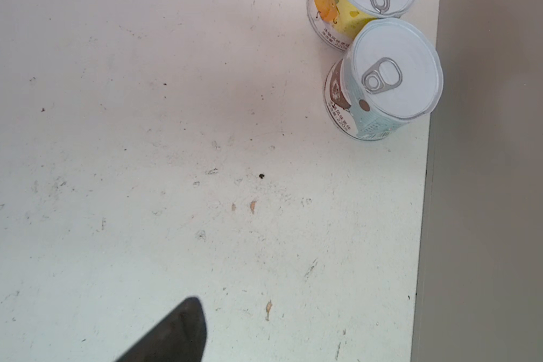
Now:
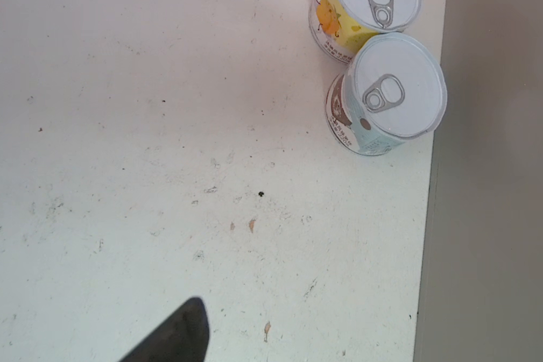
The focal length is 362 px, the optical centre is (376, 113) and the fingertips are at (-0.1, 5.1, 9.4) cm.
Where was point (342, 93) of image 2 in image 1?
[341, 76]
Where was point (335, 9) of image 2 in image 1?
out of view
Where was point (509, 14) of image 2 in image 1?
[502, 1]
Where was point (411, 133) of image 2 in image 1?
[410, 114]
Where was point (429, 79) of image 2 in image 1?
[425, 62]
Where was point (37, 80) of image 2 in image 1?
[38, 62]
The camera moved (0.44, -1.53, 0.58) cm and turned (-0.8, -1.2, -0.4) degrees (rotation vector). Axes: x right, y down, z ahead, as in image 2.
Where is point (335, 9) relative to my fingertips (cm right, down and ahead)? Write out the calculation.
Match in image 1: out of view, so can't triangulate
Depth by eye ≈ 26.4 cm
Right of the camera ≈ -3.0 cm
Down from the camera ≈ -7.1 cm
Offset = (right, down, depth) - fingertips = (-3.0, -7.1, 26.4) - (-0.1, 5.1, 9.4) = (-2.9, -12.2, 17.0) cm
Would the fingertips close on that exact spot? no
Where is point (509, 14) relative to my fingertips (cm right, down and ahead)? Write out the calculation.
Match in image 1: (502, 1)
Lens distortion: small, but non-square pixels can throw off triangulation
Depth by eye ≈ 27.4 cm
Right of the camera ≈ 10.1 cm
Down from the camera ≈ -7.0 cm
Offset = (right, down, depth) - fingertips = (10.1, -7.0, 27.4) - (-0.1, 5.1, 9.4) = (10.2, -12.1, 18.0) cm
Would the fingertips close on that exact spot? no
